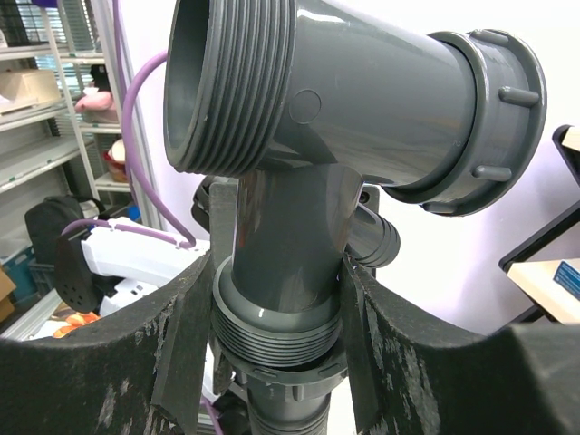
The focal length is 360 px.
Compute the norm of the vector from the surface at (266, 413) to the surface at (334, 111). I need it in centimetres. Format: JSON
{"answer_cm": 15.0}
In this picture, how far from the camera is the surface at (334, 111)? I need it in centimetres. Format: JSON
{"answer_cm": 8.4}
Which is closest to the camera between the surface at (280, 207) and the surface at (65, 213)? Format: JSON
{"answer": "surface at (280, 207)"}
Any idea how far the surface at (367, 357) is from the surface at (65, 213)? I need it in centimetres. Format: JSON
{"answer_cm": 209.8}
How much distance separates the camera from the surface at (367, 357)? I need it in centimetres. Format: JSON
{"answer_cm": 9.5}
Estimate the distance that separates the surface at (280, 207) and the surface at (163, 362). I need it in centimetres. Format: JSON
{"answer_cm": 5.0}
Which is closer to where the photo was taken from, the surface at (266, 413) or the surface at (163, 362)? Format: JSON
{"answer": "surface at (163, 362)"}
